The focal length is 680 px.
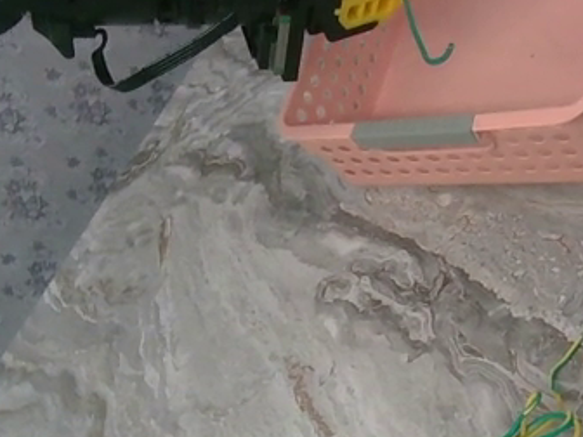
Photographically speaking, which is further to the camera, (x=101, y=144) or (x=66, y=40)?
(x=101, y=144)

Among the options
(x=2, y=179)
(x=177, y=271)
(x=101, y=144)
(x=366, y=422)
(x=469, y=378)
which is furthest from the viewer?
(x=101, y=144)

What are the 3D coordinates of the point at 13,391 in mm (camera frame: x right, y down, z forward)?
(-243, 153, 624)

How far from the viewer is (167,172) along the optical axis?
65.8cm

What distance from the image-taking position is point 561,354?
1.164ft

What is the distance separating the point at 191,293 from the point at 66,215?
0.832 ft

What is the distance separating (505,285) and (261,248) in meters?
0.21

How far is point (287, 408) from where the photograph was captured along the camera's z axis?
44.5 centimetres

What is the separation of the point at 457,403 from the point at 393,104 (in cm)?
24.7

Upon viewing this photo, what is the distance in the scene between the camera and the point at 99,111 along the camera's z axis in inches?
29.46

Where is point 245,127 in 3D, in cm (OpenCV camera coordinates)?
(-3.8, -7.9, 62.5)

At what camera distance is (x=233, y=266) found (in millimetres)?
542

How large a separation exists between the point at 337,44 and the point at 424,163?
0.402 feet

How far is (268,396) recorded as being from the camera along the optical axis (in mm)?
459

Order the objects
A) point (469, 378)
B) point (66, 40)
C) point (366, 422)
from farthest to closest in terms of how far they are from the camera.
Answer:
point (366, 422)
point (469, 378)
point (66, 40)

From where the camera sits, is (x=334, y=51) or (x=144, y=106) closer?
(x=334, y=51)

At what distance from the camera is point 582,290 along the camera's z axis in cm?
36.7

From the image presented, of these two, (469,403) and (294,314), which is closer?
(469,403)

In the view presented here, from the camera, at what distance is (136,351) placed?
1.829ft

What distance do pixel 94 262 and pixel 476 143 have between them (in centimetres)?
40.1

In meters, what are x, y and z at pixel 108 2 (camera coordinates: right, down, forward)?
(-0.084, -0.101, 0.348)

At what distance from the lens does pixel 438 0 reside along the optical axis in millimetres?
559

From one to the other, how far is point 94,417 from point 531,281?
0.36 m
